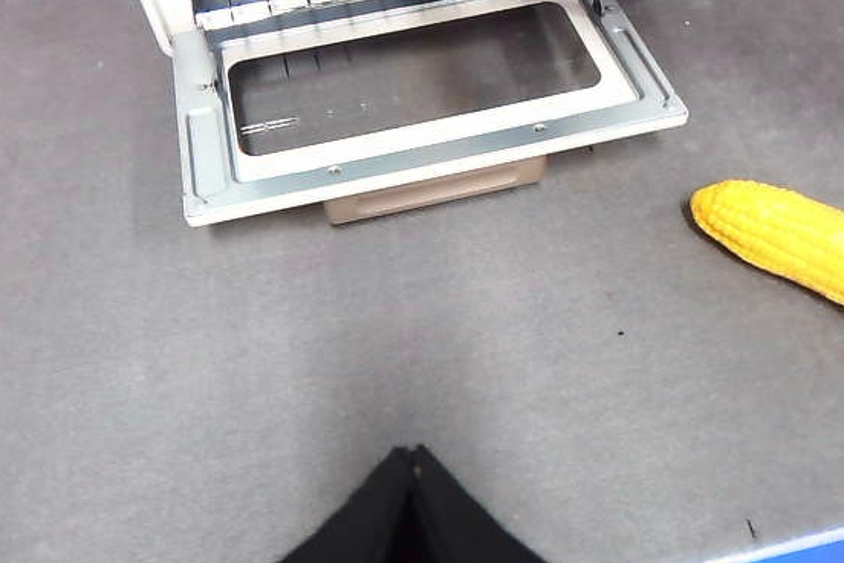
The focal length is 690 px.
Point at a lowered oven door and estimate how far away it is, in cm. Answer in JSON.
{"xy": [413, 159], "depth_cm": 38.9}
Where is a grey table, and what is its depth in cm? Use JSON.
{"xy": [138, 387], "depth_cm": 38.4}
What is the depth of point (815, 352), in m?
0.372
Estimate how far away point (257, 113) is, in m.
0.479
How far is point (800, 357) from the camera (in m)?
0.371
